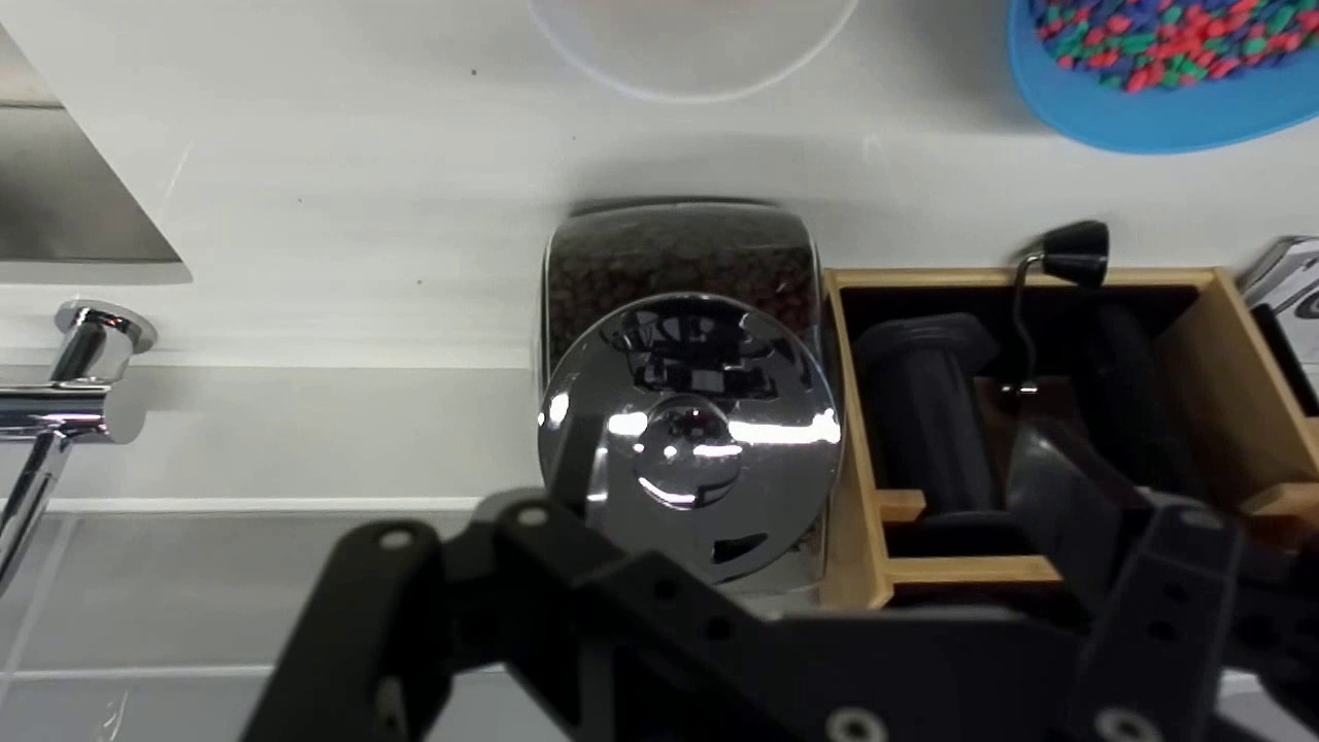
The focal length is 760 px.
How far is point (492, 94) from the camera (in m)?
0.355
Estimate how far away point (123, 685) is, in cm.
45.0
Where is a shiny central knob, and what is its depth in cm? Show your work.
Location: (688, 451)
Edge pixels: (658, 404), (710, 504)
Size in pixels = √((710 − 658)² + (504 − 404)²) = 113 px
True size ≈ 4.6 cm
Depth = focal length × true size ÷ size in pixels = 760 × 4.6 ÷ 113 = 30.9 cm
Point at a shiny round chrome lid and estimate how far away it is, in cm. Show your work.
Location: (698, 377)
Edge pixels: (553, 376), (833, 483)
Size in pixels = √((833 − 553)² + (483 − 376)²) = 300 px
True size ≈ 12.6 cm
Depth = focal length × true size ÷ size in pixels = 760 × 12.6 ÷ 300 = 31.9 cm
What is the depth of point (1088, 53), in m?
0.305
